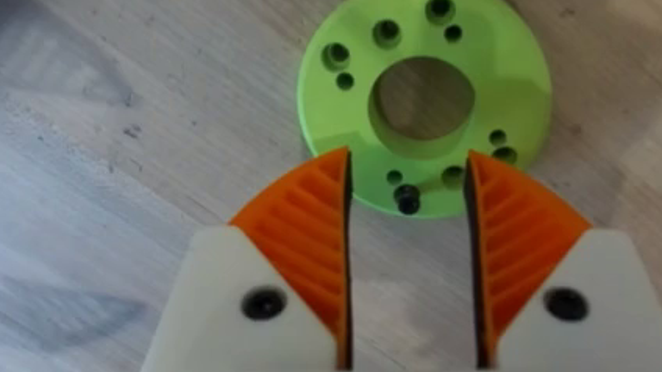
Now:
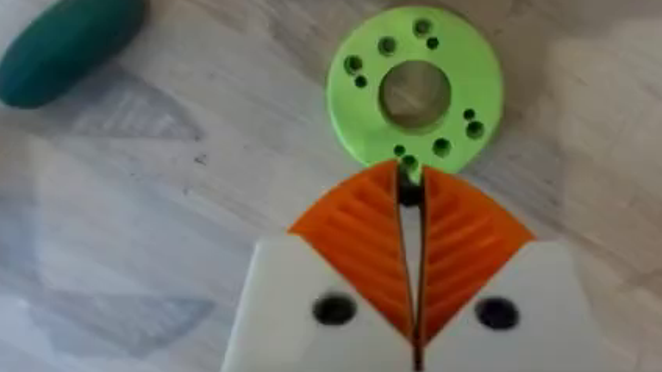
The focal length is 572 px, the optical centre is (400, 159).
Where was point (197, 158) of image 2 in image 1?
[128, 130]
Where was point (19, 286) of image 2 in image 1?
out of view
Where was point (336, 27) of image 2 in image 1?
out of view
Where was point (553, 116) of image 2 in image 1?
[624, 138]
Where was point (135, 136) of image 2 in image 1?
[43, 89]
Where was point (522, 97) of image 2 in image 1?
[586, 108]
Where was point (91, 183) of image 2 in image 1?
out of view
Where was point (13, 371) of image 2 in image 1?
out of view
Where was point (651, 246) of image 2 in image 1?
out of view
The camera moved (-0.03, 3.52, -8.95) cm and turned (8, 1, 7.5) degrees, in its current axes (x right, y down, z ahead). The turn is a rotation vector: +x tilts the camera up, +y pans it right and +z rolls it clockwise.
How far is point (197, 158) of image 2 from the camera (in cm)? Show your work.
Match in image 1: (128, 130)
Lens distortion: small
Without the rotation = (128, 130) rotated by (-8, -1, -7.5) degrees = (117, 247)
Shift in y = 247 - 158 = 89 px
Pixels from centre = 247 - 159 = 88 px
Depth = (focal length * move down - pixels from centre * move ahead) / shift = (572 * 3.52 - 88 * (-8.95)) / 89 = (2013.44 - (-787.6)) / 89 = 2801.04 / 89 = 31.5 cm
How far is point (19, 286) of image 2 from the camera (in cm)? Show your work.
Match in image 1: out of view, so can't triangulate
Estimated depth ~ 34.3 cm
